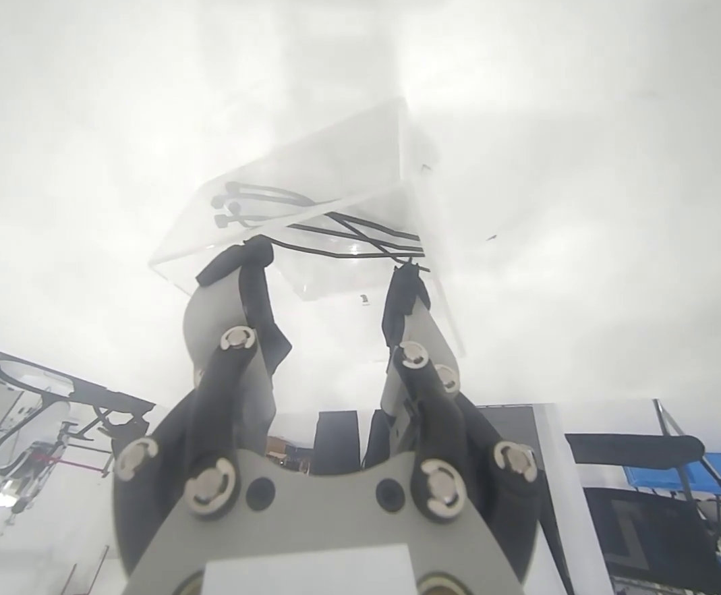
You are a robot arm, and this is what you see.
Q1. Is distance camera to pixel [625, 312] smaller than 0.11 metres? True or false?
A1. false

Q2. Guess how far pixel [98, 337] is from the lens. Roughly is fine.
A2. Looks like 0.27 metres.

